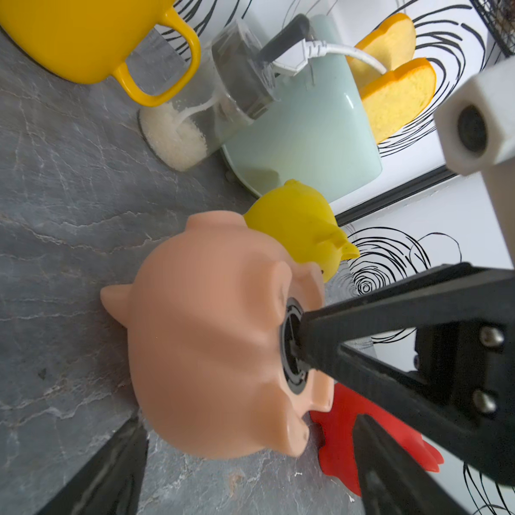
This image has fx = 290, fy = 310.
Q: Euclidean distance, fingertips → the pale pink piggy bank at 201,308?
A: The pale pink piggy bank at 201,308 sits 1.7 inches from the gripper's fingertips.
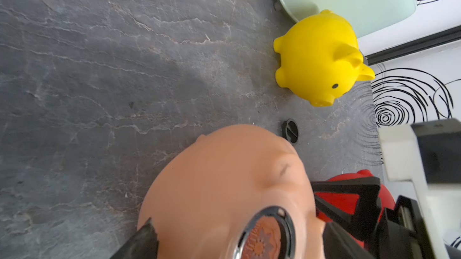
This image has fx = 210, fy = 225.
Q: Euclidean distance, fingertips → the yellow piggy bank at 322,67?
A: The yellow piggy bank at 322,67 sits 8.6 inches from the gripper's fingertips.
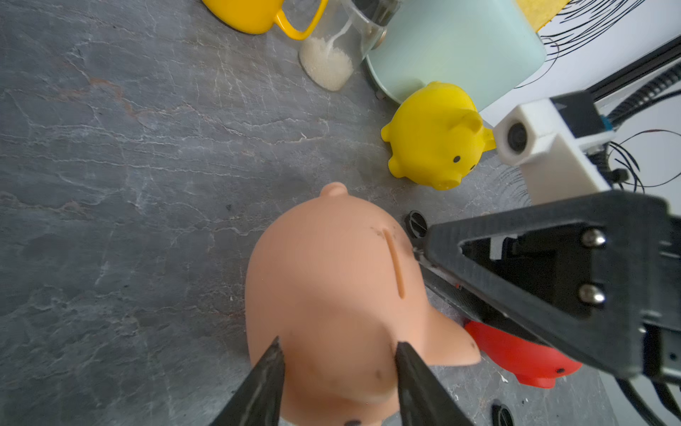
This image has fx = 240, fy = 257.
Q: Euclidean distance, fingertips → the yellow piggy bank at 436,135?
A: The yellow piggy bank at 436,135 sits 9.1 inches from the gripper's fingertips.
